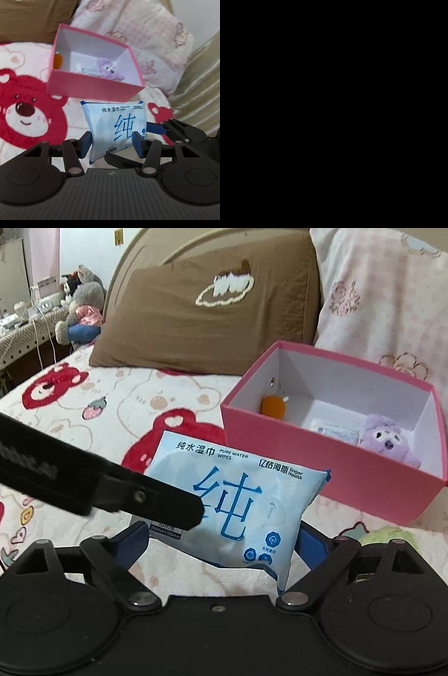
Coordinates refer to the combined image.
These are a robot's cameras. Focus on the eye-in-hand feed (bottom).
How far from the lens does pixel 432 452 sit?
257 millimetres

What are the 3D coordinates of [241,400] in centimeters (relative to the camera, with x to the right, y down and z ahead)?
(2.5, -7.3, 35.6)

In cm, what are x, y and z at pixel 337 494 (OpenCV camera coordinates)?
(14.7, 5.3, 30.6)

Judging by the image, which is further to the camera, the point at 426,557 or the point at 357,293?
the point at 357,293

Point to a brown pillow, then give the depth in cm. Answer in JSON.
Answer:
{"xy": [206, 318], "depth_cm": 51.0}

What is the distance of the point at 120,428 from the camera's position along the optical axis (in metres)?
0.466

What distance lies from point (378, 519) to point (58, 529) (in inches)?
17.56

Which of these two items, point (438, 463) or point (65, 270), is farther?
point (65, 270)

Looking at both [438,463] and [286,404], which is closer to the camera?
[438,463]

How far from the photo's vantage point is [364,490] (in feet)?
0.894

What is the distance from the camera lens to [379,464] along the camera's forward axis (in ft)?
0.766

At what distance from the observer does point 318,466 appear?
289mm

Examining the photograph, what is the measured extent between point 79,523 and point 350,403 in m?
0.483

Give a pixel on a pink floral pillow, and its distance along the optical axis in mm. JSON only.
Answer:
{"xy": [402, 304], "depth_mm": 299}

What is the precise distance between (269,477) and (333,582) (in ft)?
0.245

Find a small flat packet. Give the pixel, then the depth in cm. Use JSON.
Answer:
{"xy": [334, 430], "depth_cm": 37.1}

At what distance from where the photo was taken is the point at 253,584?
0.251 m

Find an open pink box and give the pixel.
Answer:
[331, 476]

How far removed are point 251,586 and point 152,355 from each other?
553mm

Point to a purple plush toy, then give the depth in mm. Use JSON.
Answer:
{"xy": [387, 444], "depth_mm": 323}

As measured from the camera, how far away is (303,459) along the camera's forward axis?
296 millimetres

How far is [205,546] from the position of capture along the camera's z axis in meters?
0.131
